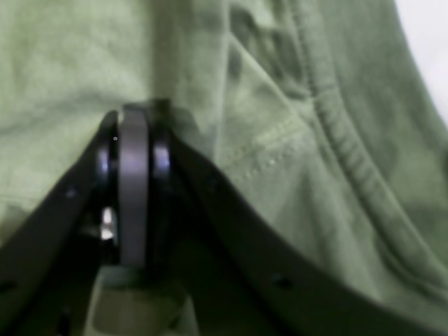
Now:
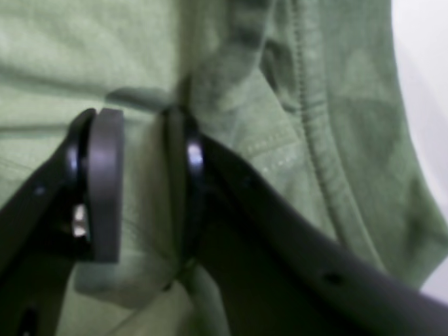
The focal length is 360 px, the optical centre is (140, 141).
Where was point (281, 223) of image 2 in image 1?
on the gripper
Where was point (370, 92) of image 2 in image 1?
moved
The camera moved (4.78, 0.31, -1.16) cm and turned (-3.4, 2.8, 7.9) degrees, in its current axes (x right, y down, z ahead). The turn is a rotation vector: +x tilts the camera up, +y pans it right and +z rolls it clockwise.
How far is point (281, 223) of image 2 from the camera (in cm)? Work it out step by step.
Same point in image 1: it moves with the camera, so can't triangulate
Estimated depth ~ 7.0 cm
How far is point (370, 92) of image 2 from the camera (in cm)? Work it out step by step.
Same point in image 1: it moved, so can't triangulate
Estimated depth ~ 11.0 cm
